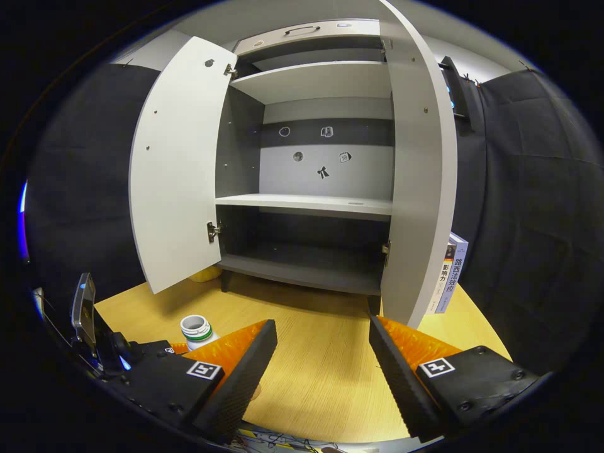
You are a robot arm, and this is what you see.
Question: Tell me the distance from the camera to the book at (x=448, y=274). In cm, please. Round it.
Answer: 42cm

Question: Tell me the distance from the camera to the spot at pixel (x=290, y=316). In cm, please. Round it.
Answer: 54cm

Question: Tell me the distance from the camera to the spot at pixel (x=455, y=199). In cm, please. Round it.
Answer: 79cm

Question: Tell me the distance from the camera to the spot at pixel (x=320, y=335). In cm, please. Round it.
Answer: 46cm

